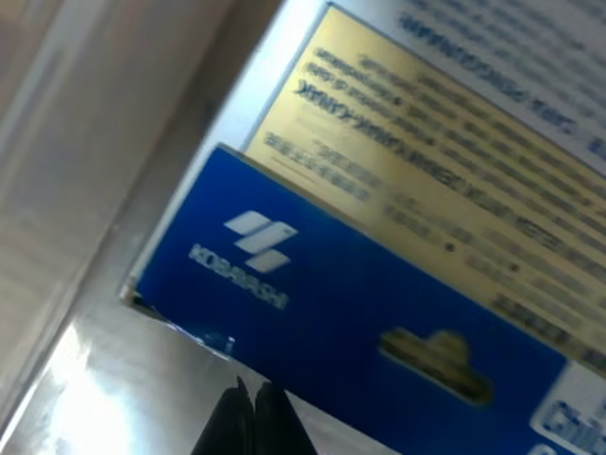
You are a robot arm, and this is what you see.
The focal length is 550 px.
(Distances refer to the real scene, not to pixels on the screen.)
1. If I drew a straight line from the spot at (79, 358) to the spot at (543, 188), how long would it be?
0.10 m
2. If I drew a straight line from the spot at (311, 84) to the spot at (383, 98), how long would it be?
0.01 m
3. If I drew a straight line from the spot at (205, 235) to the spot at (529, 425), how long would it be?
0.06 m
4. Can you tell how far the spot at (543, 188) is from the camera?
0.09 m
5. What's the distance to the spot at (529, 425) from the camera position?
0.09 m
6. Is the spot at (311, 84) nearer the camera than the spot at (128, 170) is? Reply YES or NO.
YES
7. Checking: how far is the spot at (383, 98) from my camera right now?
0.09 m
